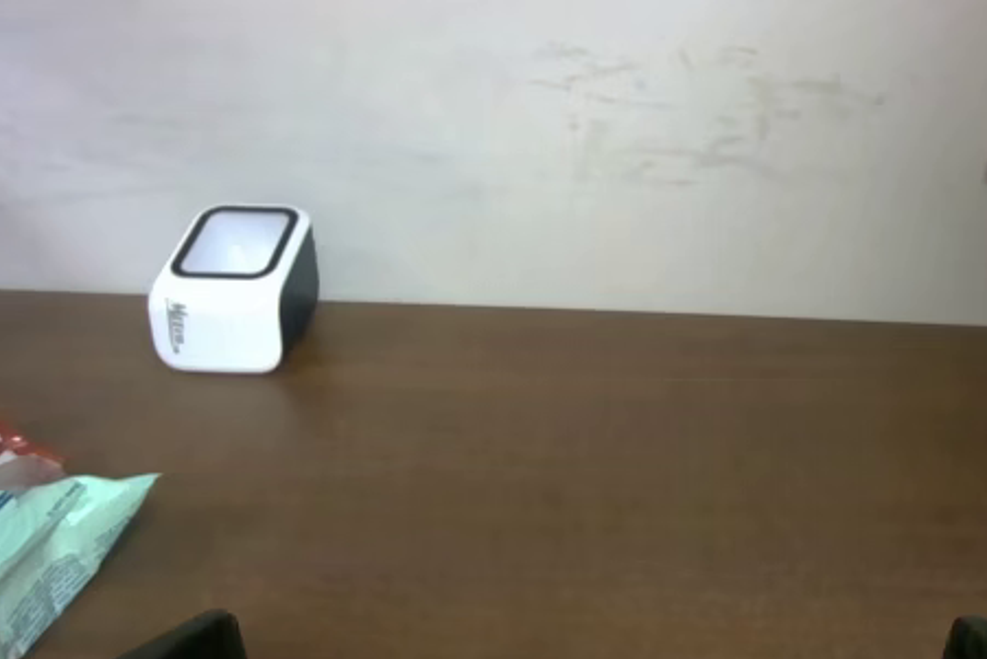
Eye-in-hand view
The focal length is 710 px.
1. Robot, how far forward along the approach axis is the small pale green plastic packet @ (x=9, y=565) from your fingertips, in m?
about 0.153 meters
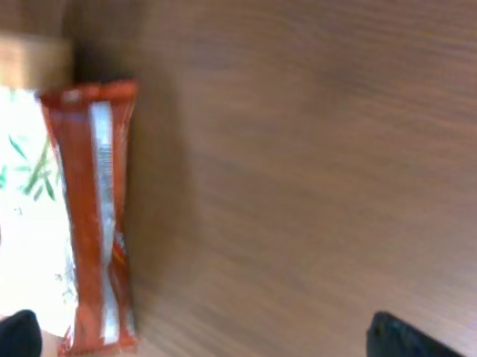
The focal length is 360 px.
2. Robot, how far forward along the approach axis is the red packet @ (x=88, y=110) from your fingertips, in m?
about 0.128 meters
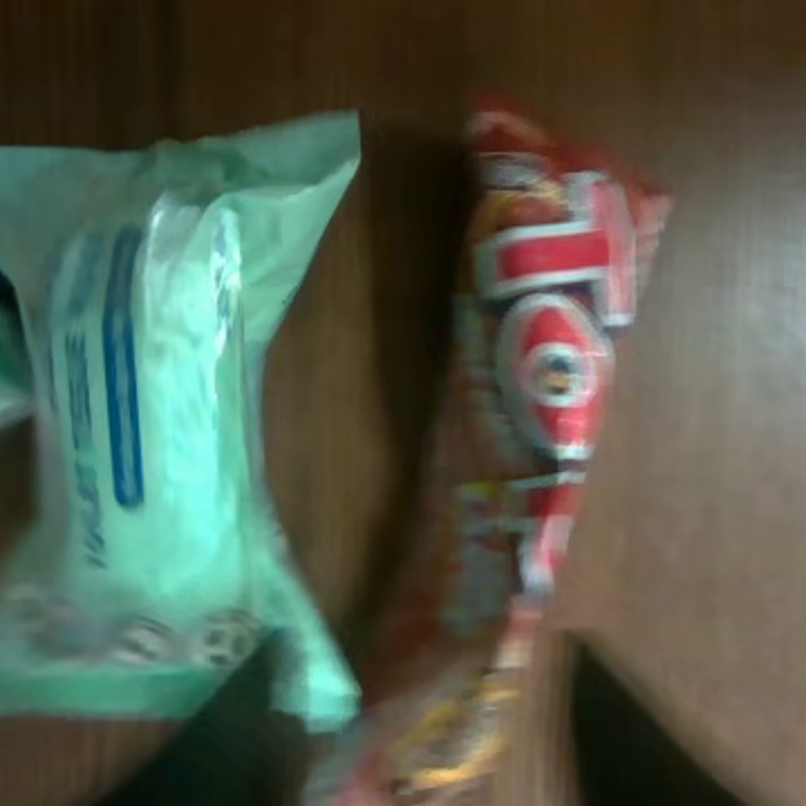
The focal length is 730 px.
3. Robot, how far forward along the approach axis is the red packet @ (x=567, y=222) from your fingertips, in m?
about 0.065 meters
